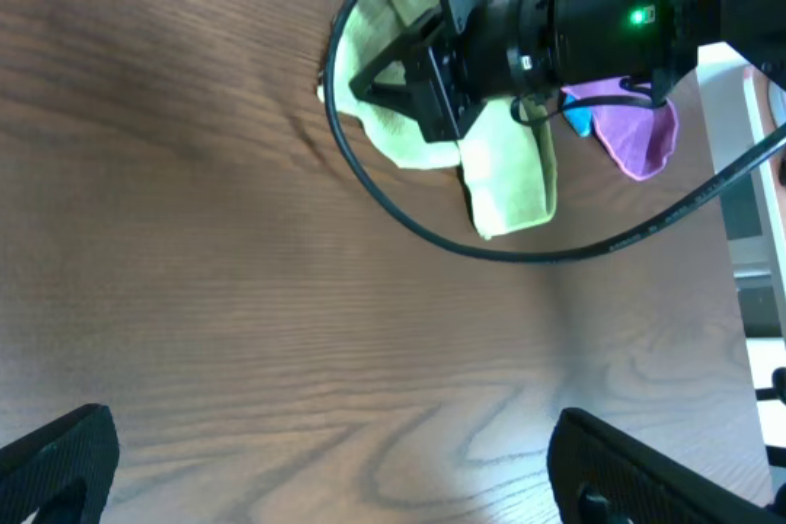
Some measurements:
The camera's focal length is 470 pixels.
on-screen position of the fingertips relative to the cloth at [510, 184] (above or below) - Below.
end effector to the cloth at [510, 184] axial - 37 centimeters.
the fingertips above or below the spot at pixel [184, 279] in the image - Below.
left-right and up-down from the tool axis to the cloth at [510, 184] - Right by 17 centimeters / down by 6 centimeters.
